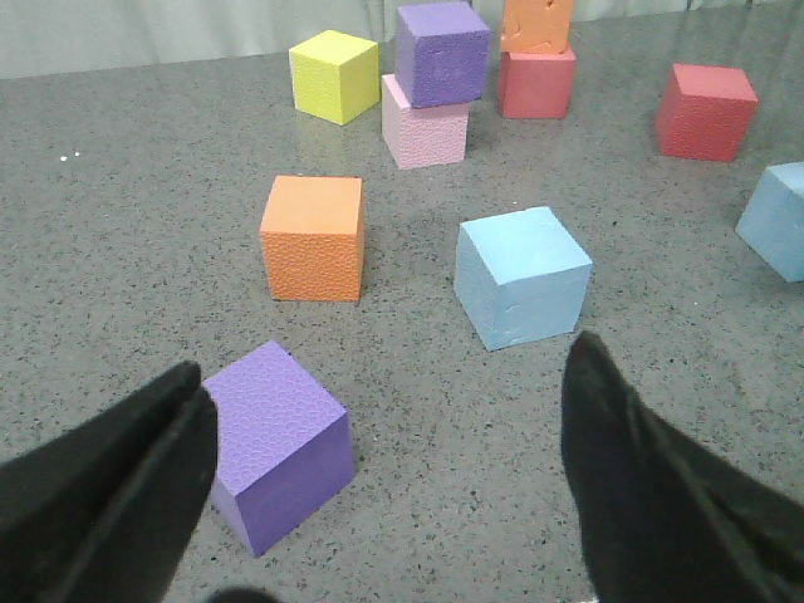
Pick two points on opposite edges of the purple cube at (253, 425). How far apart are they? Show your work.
True size: about 8.2 cm
Edge pixels: (213, 376), (319, 507)
Apparent size = sqrt((319 - 213)^2 + (507 - 376)^2) = 169 px
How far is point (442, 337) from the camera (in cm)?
39.3
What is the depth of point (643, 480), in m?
0.085
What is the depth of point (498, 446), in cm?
33.5
